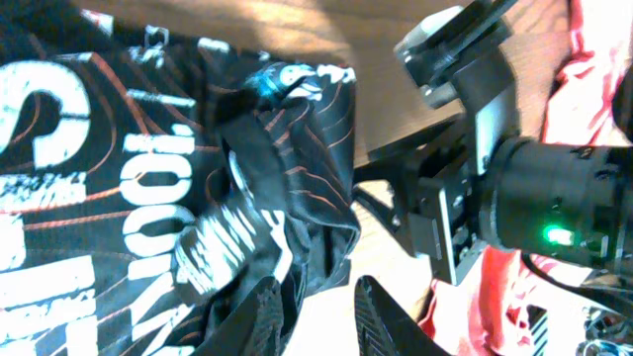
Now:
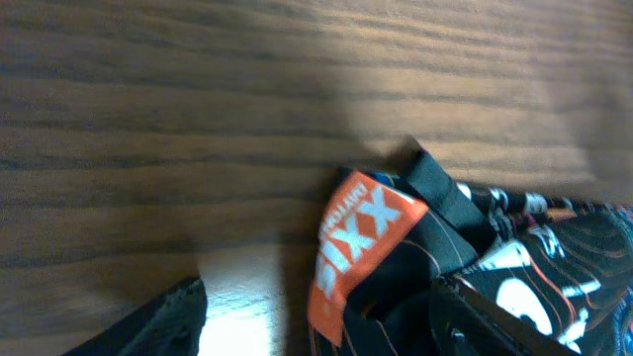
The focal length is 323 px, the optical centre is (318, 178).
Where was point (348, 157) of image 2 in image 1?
out of view
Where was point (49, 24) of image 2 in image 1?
out of view
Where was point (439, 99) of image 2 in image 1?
out of view
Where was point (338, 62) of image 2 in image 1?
out of view
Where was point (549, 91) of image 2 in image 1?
out of view
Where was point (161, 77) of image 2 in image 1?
out of view
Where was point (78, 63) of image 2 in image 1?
out of view
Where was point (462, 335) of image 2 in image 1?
on the gripper
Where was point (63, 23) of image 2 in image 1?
out of view
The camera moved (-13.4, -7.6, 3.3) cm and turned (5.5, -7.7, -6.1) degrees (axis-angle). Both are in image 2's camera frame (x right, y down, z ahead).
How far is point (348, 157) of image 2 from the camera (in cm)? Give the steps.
In image 1: out of view, so can't triangulate
Depth by eye ≈ 11.9 cm
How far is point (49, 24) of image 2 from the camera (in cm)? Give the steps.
In image 1: out of view, so can't triangulate
Depth by eye ≈ 7.8 cm
